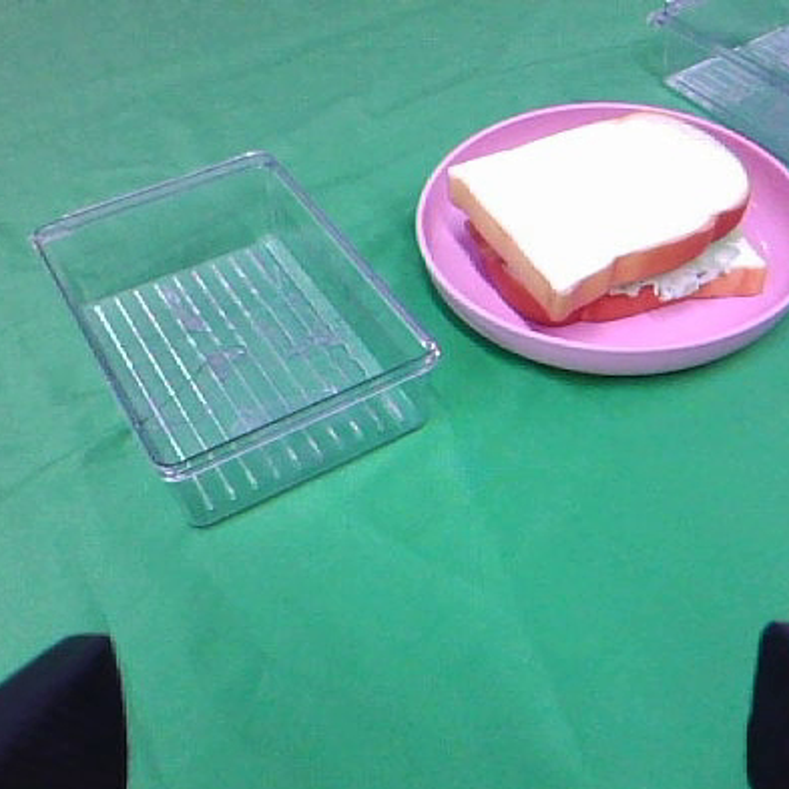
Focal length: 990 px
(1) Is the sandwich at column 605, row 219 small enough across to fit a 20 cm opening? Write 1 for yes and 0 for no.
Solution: 1
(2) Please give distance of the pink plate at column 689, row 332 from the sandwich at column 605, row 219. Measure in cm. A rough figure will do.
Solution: 7 cm
